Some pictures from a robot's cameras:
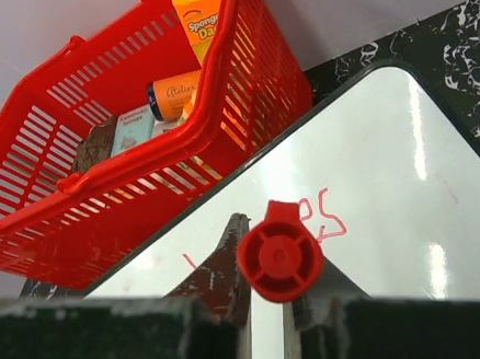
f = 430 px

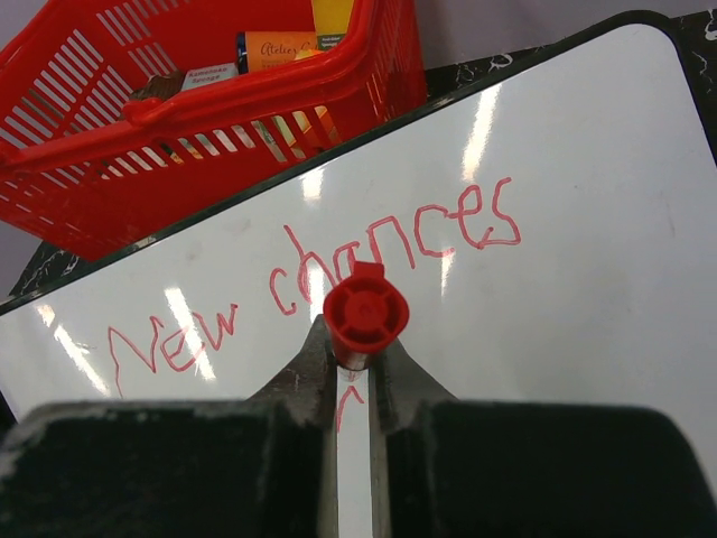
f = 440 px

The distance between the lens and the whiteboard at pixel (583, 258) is 21.7cm.
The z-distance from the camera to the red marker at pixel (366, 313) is 7.5cm.
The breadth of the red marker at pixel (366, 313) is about 1.4cm.
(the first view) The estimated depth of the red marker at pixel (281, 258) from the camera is 8.1cm.
